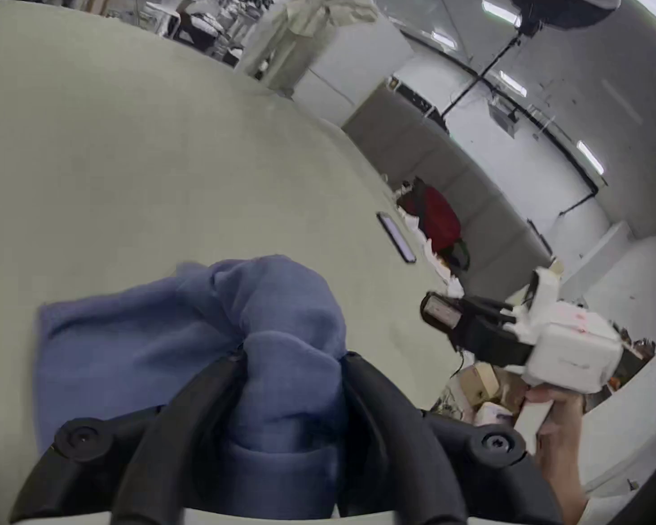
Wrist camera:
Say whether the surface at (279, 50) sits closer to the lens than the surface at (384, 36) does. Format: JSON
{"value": true}
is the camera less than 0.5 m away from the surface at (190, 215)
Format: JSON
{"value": true}
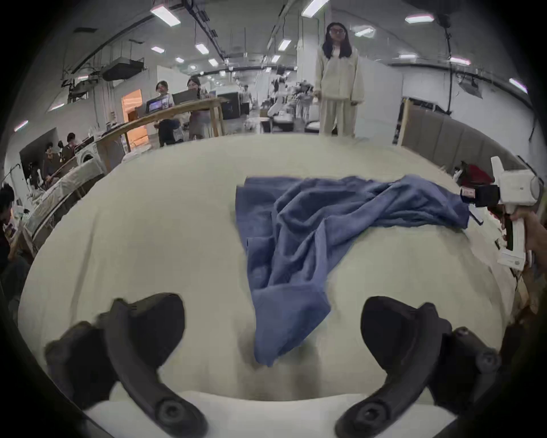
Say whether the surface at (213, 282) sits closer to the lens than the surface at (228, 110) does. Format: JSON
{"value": true}
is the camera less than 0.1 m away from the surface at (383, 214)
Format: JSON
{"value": false}
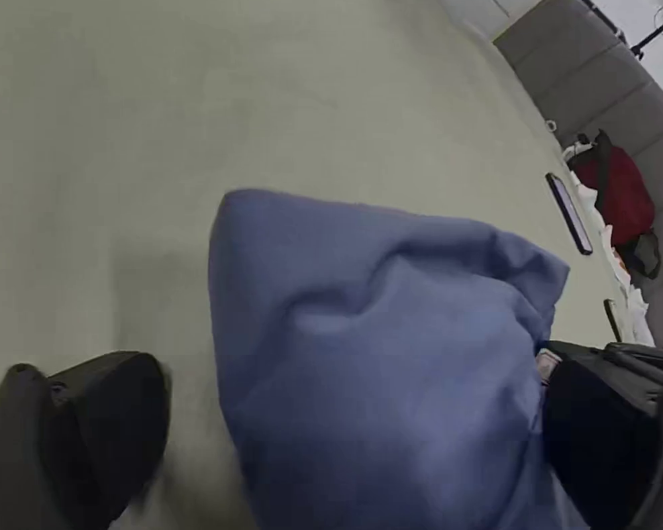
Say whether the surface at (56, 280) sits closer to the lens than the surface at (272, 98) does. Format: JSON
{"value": true}
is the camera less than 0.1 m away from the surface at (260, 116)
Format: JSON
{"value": false}
